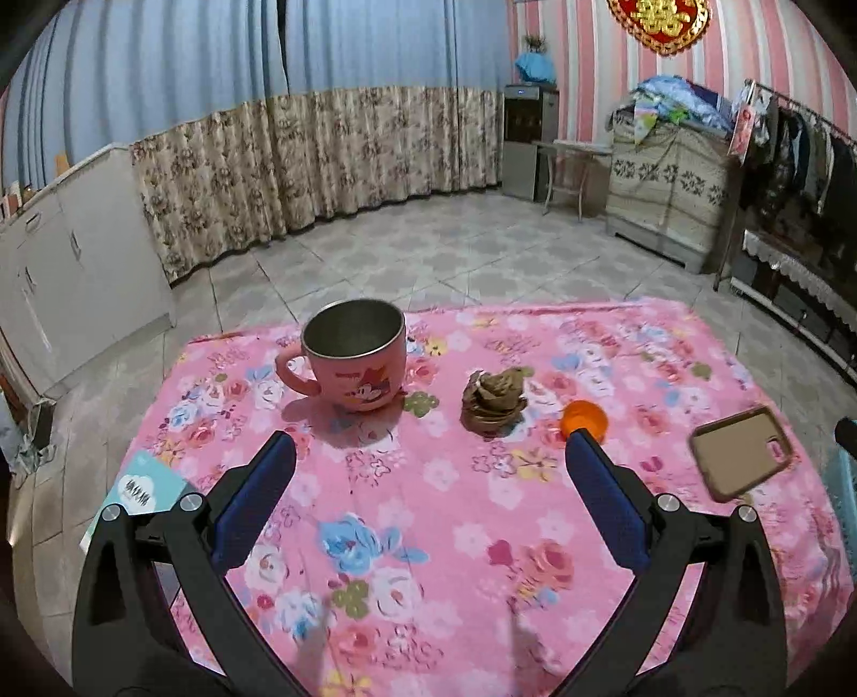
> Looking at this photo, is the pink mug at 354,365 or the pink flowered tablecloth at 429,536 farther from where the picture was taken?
The pink mug
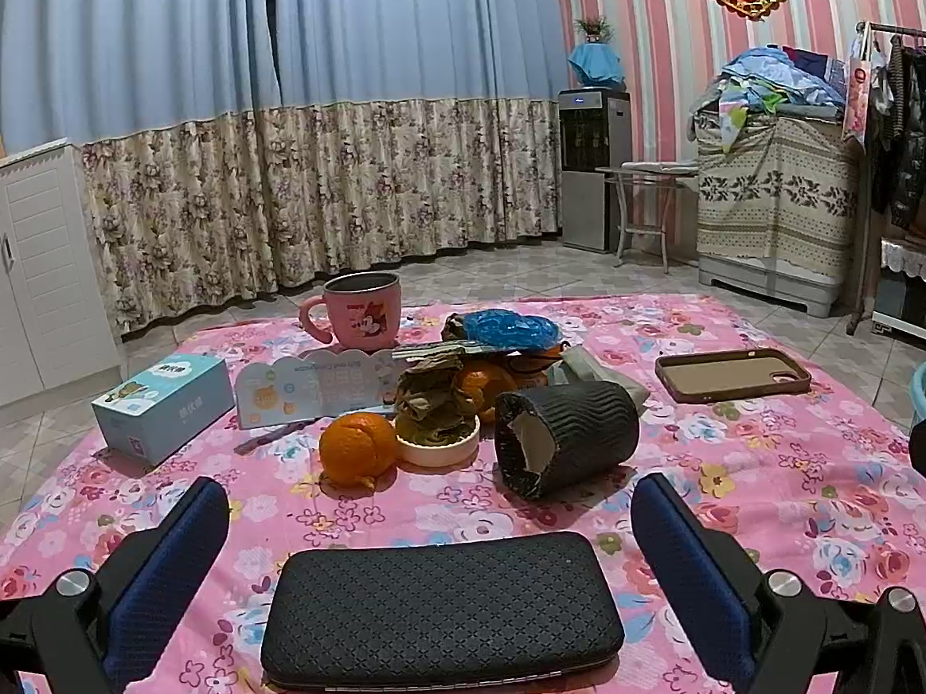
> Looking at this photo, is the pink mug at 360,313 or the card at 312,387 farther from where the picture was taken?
The pink mug
